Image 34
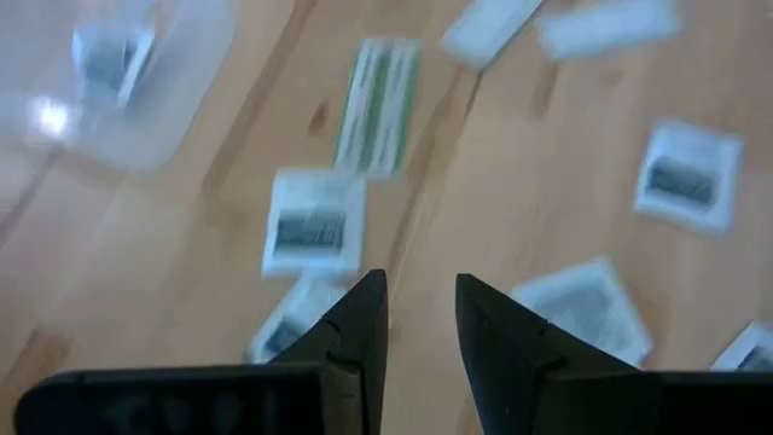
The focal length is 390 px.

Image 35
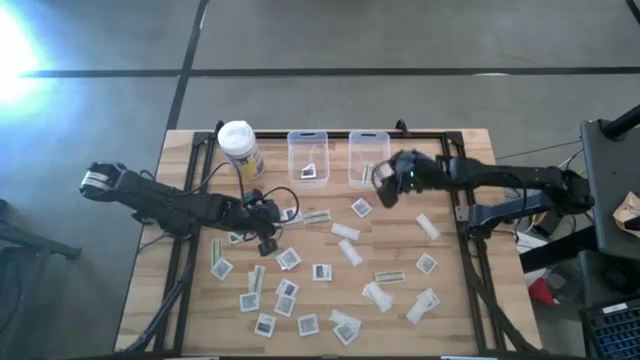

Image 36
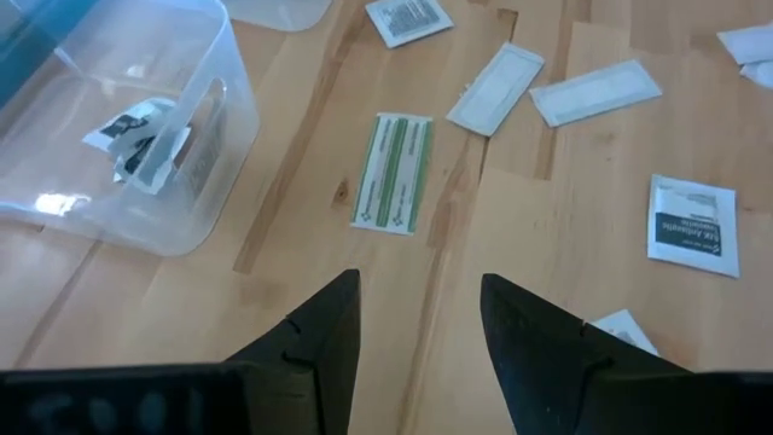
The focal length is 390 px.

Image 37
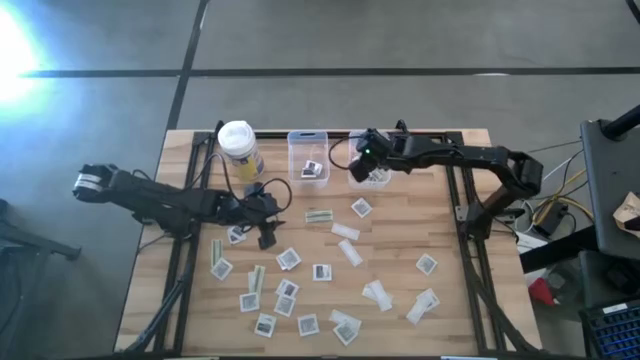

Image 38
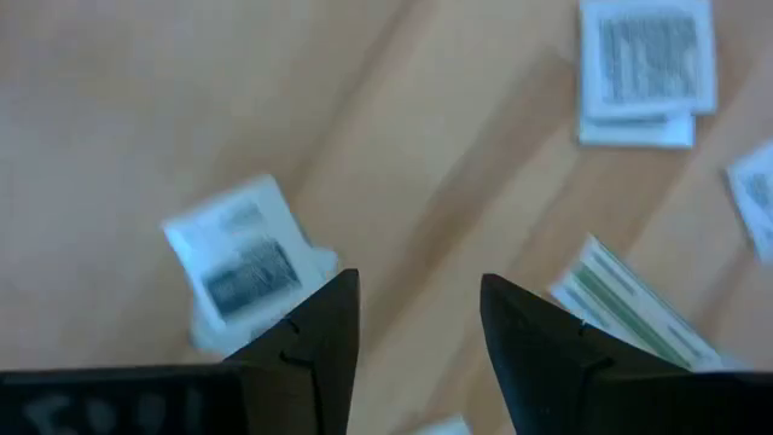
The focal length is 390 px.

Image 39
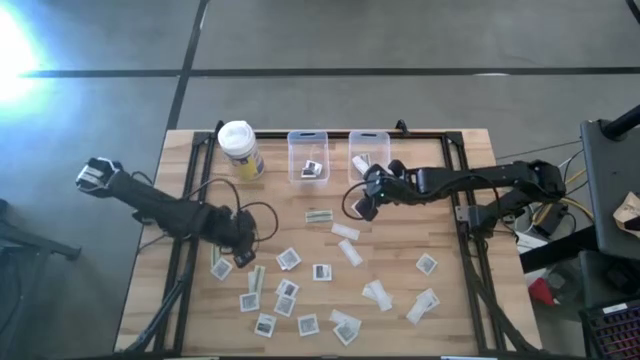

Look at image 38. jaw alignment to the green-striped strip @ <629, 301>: 9.8 centimeters right / 4.0 centimeters down.
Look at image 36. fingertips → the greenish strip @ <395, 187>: 14.9 centimeters.
